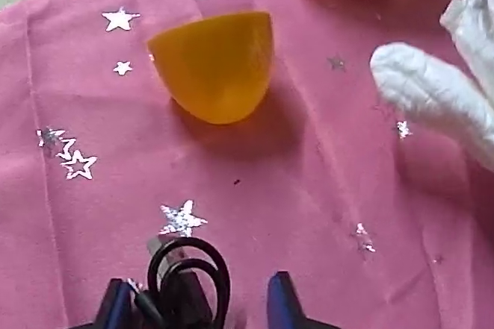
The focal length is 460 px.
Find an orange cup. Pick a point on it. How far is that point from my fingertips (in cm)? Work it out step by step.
Where the fingertips would meet: at (195, 298), depth ≈ 13.1 cm
Orange cup: at (213, 65), depth ≈ 13.7 cm
Ahead = object depth − fingertip depth = 13.7 − 13.1 = 0.6 cm
Right of the fingertips ≈ 0.6 cm
Down from the fingertips ≈ -7.0 cm
Distance = √(ahead² + right² + down²) = √(0.6² + 0.6² + (-7.0)²) = 7.1 cm
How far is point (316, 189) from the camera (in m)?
0.14
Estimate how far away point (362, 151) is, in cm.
14.8
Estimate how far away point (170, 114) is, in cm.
15.7
